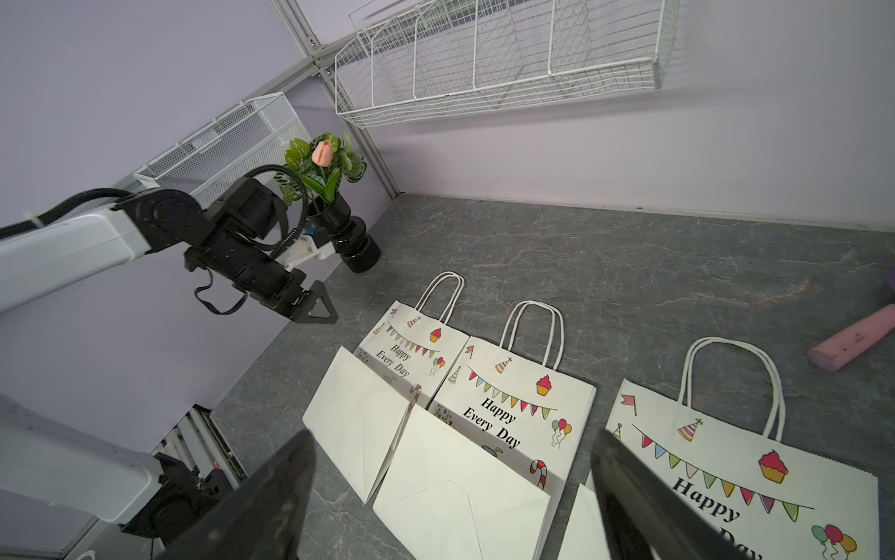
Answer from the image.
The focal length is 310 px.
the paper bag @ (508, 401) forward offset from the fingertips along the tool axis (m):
0.263
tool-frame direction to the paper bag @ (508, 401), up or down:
down
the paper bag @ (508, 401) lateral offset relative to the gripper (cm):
right by 8.1
